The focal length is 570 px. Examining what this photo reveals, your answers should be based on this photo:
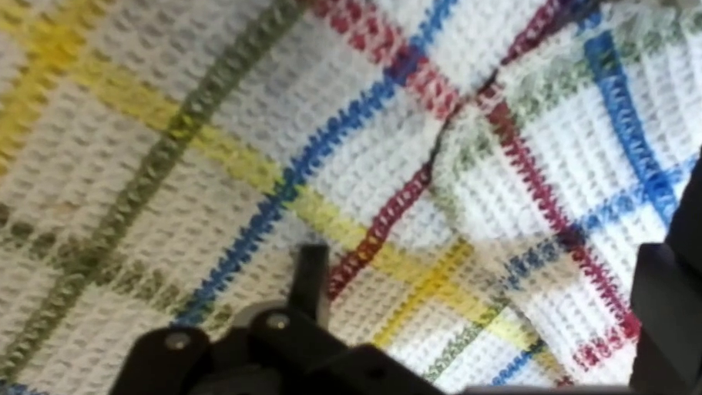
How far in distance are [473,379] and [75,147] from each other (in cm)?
14.9

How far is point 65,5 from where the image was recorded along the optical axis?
117 mm

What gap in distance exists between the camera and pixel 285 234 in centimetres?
15.3

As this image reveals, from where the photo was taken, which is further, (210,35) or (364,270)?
(364,270)

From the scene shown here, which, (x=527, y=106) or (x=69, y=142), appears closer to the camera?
(x=69, y=142)

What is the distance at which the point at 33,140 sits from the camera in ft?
0.41

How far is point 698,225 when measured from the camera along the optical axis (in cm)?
20.0

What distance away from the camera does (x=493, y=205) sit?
0.17m

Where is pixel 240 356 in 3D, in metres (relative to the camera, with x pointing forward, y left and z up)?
(0.113, 0.022, -0.032)

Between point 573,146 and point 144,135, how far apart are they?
117mm

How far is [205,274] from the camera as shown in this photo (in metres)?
0.15

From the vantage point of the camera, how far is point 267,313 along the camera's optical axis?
4.60 inches

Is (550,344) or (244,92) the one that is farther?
(550,344)

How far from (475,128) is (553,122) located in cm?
2.5

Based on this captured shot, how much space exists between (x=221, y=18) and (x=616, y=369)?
0.18 meters

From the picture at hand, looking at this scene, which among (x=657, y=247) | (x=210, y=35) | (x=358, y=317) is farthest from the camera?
(x=358, y=317)

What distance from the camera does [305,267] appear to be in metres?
0.14

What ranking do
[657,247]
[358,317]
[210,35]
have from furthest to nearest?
[358,317] → [657,247] → [210,35]

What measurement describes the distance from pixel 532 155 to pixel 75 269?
125mm

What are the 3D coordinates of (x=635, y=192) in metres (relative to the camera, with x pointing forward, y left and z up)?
(0.176, -0.091, 0.001)

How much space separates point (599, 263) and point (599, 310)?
20mm

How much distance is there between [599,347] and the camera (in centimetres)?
19.9

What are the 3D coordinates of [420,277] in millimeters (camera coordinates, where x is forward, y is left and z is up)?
(174, -22, -25)
